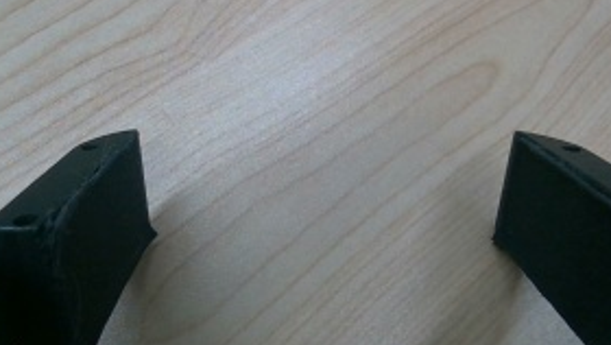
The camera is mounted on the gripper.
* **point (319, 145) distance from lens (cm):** 11.6
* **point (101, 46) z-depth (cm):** 12.6
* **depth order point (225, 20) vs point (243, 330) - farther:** point (225, 20)
